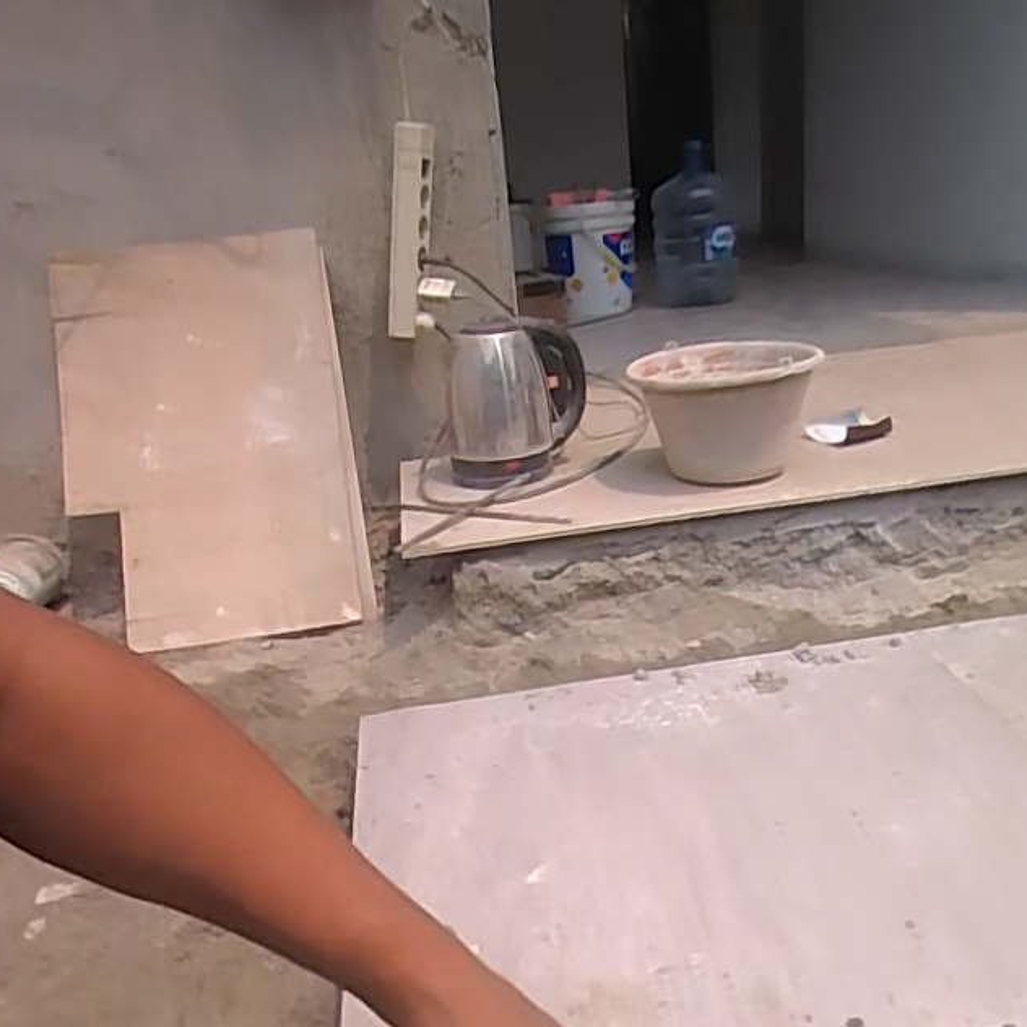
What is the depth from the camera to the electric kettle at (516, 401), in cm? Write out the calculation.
Opposite edges: (501, 316), (501, 486)
Real span across the view: about 24.6 cm
Span in pixels = 486 - 316 = 170 px
Focal length: about 910 px
Depth = focal length * real span / span in pixels = 910 * 24.6 / 170 = 131.7 cm
